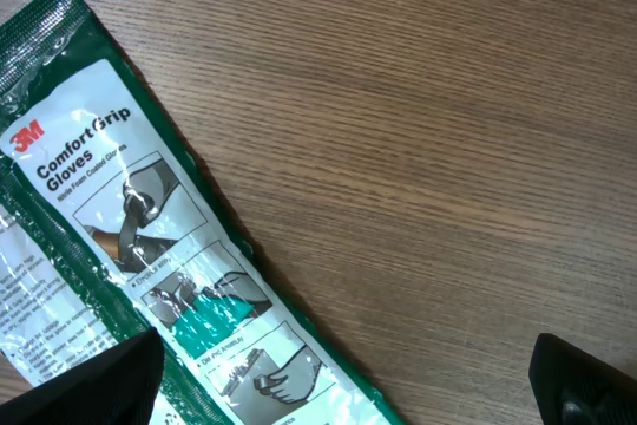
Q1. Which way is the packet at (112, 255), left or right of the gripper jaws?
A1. left

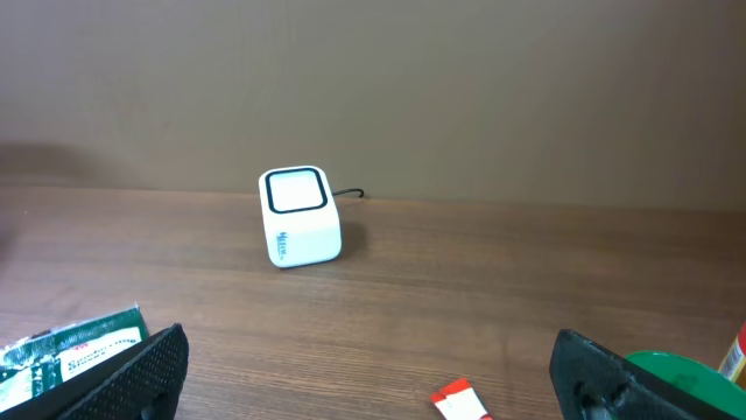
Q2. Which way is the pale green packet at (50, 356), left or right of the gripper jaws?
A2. left

